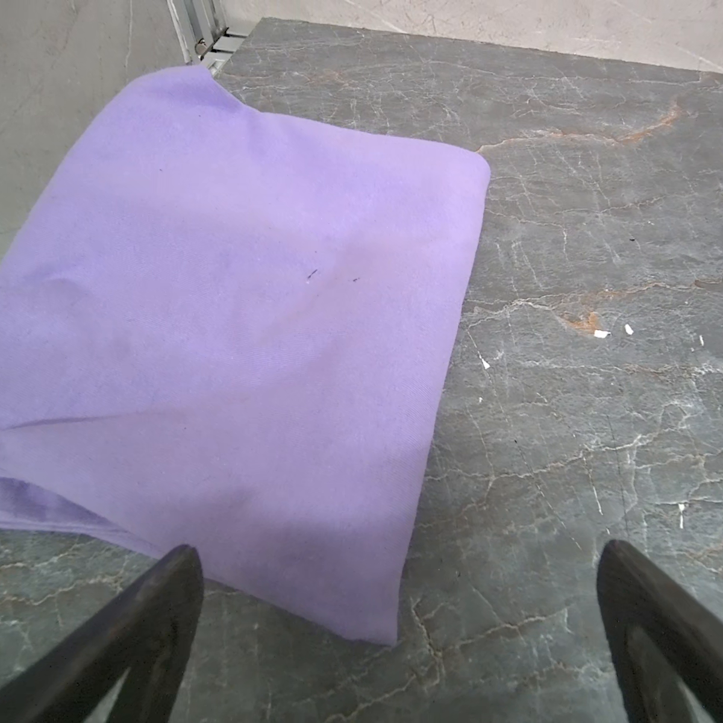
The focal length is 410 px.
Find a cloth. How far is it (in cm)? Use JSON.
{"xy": [186, 378], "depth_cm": 15.2}
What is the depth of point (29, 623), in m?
0.126
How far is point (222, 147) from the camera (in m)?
0.202
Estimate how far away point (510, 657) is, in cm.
12.4
